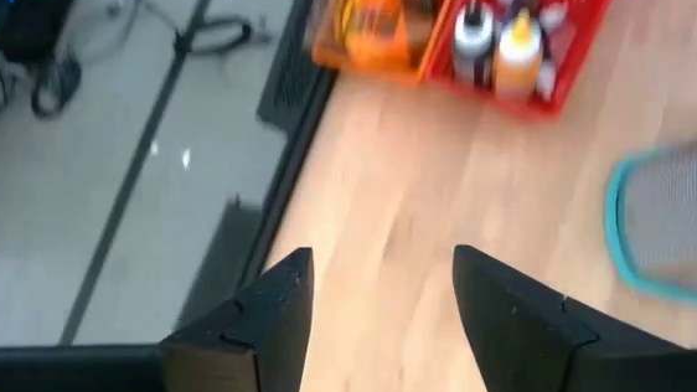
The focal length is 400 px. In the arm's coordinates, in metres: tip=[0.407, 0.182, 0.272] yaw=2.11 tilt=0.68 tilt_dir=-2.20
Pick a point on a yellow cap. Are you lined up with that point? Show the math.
Yellow cap: at (521, 29)
Going straight down, the gripper lands at: (450, 289)
Gap right in the image ≈ 0.068 m
Gap up in the image ≈ 0.170 m
Image right, in the arm's axes = (cos(yaw), sin(yaw)) = (cos(2.11), sin(2.11)) = (-0.513, 0.858)
Image up, in the arm's axes = (-sin(yaw), cos(yaw)) = (-0.858, -0.513)
Move = gap right × image right + gap up × image up = 0.068 × (-0.513, 0.858) + 0.170 × (-0.858, -0.513) = (-0.181, -0.029) m
Goal = tip + move = (0.407, 0.182) + (-0.181, -0.029) = (0.226, 0.153) m
Distance to move = √((-0.181)² + (-0.029)²) = 0.183 m
Lined up (within 0.02 m)? 0.183 ≥ 0.02, so no
